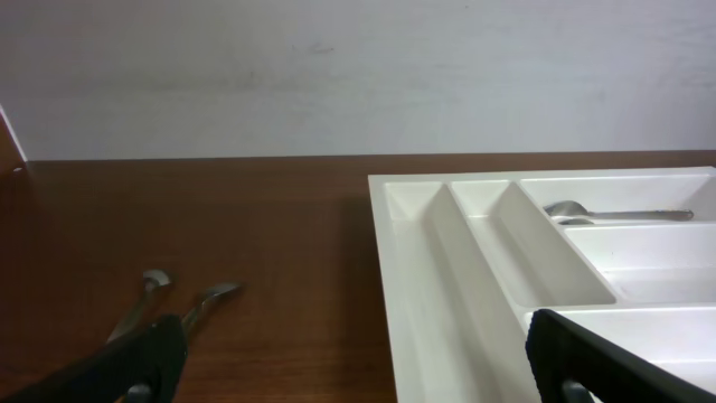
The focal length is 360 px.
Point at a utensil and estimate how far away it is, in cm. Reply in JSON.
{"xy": [158, 279], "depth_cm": 35.3}
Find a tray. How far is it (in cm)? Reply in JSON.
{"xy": [483, 263], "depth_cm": 30.9}
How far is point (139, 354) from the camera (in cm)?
7.6
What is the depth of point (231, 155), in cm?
61.3
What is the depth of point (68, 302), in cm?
33.3
